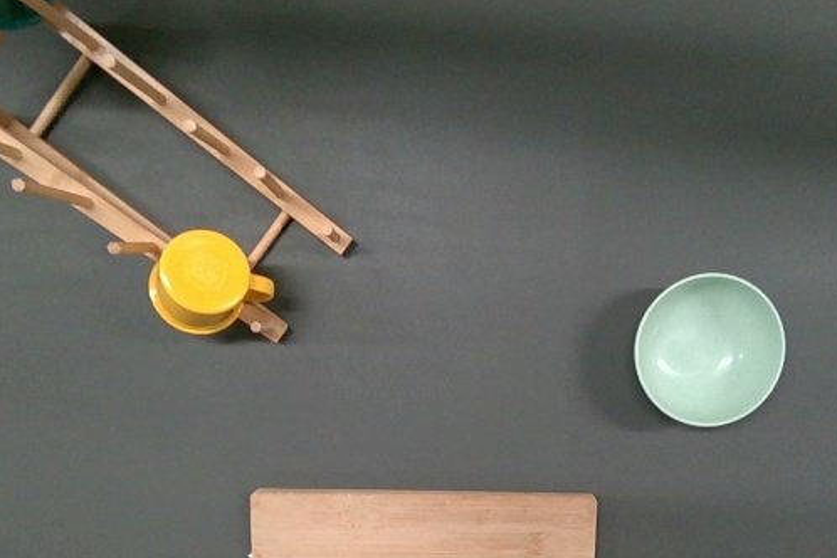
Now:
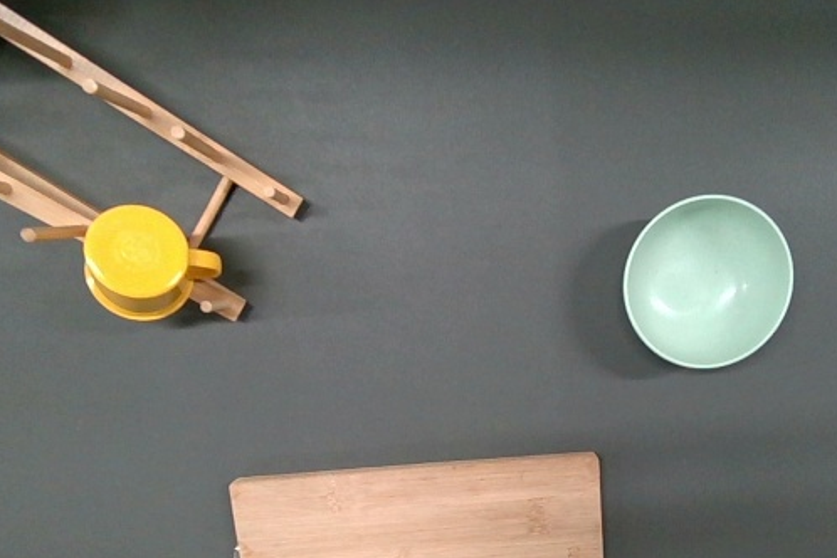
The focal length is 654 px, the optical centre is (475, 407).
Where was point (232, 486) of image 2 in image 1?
[254, 496]
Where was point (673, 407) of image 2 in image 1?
[668, 460]
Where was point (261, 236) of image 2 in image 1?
[309, 267]
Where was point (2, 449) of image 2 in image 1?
[37, 440]
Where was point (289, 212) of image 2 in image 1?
[339, 249]
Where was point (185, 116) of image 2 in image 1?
[255, 155]
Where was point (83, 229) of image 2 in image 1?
[152, 246]
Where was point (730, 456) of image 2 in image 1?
[716, 509]
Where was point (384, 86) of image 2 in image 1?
[436, 148]
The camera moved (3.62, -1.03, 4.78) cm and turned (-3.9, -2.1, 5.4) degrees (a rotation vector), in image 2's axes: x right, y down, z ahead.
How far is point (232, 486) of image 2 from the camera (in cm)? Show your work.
Match in image 1: (254, 496)
Lens distortion: small
With the camera's turn undone = (254, 496) rotated by (3.9, 2.1, -5.4) degrees = (289, 469)
Parallax in x = 289 - 232 = 57 px
Pixels from centre = 289 - 475 = -186 px
Depth = (focal length × move right - pixels from centre × move ahead) / parallax = (654 × 3.62 - (-186) × 4.78) / 57 = (2367.48 - (-889.08)) / 57 = 3256.56 / 57 = 57.1 cm
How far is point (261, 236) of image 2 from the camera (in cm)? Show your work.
Match in image 1: (309, 267)
Lens distortion: small
With the camera's turn undone = (309, 267) rotated by (3.9, 2.1, -5.4) degrees = (317, 237)
Parallax in x = 317 - 261 = 56 px
Pixels from centre = 317 - 475 = -158 px
Depth = (focal length × move right - pixels from centre × move ahead) / parallax = (654 × 3.62 - (-158) × 4.78) / 56 = (2367.48 - (-755.24)) / 56 = 3122.72 / 56 = 55.8 cm
